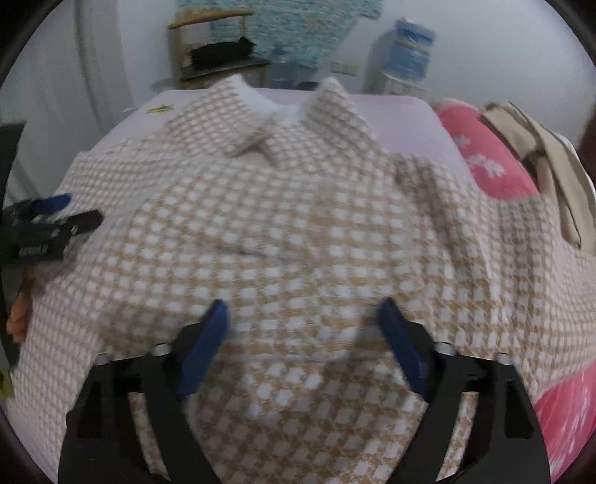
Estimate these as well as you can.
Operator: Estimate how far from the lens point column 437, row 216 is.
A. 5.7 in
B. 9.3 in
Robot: A
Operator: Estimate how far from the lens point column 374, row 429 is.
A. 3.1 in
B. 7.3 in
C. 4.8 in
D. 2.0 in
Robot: A
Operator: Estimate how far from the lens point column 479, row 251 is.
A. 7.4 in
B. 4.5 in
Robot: B
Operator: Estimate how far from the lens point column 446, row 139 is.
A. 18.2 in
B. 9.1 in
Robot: B
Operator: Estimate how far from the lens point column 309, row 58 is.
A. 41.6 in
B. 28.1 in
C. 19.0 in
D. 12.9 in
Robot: A
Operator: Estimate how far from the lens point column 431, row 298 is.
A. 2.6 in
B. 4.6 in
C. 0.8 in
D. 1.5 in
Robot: B
